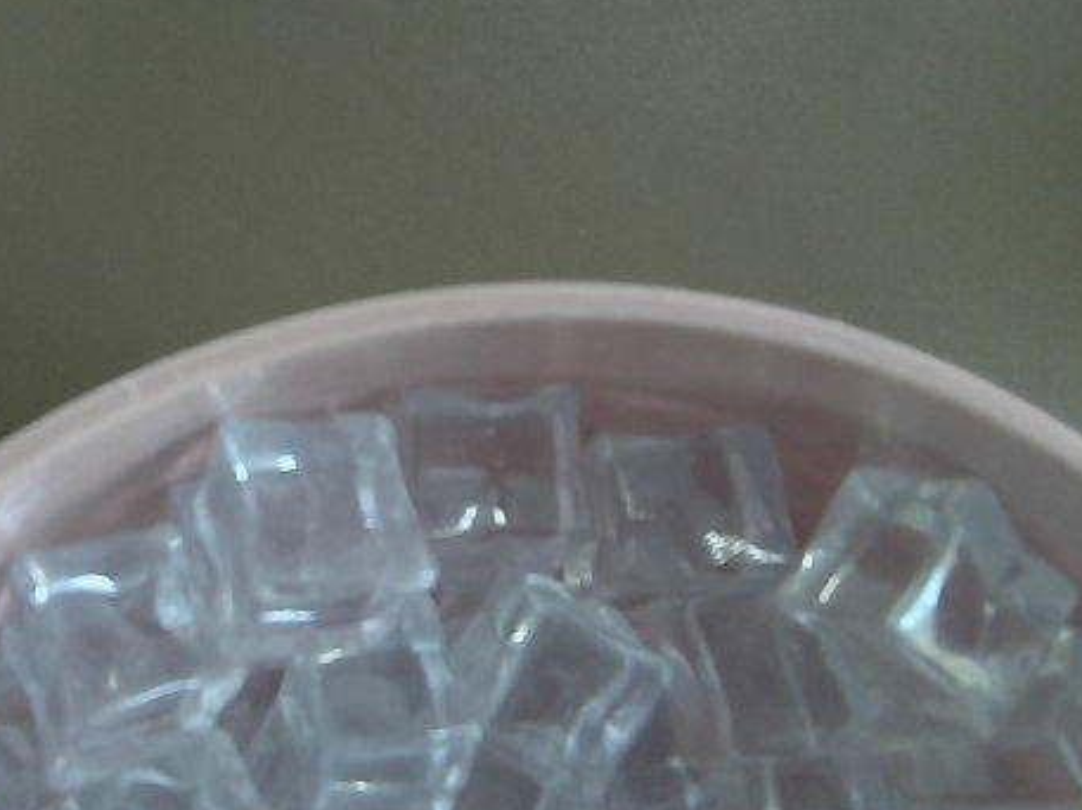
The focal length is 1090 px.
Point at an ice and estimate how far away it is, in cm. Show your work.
Position in the image: (114, 666)
Edges: (66, 547), (149, 738)
Apparent span = √((149 − 66)² + (738 − 547)²) = 208 px
Real span ≈ 2.6 cm
Distance from the camera = focal length × real span / apparent span = 1090 × 2.6 / 208 = 13.6 cm
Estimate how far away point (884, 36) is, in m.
0.212
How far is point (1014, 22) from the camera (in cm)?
21.4
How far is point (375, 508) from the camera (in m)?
0.135
